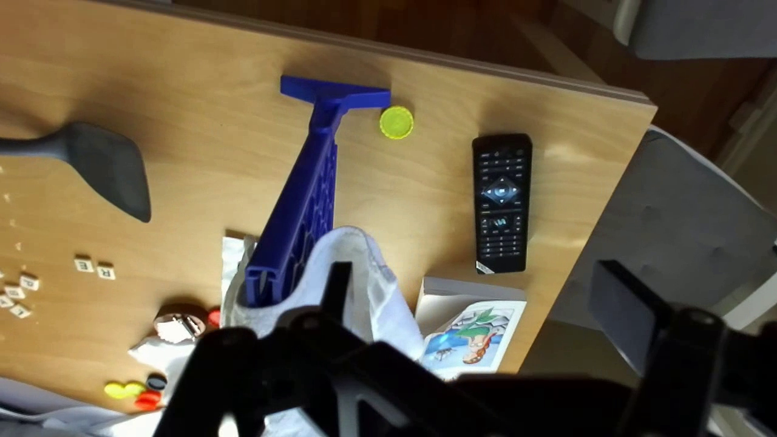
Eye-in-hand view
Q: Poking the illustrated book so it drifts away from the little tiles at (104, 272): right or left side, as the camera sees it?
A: left
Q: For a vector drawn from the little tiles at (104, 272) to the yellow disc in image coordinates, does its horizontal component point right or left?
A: right
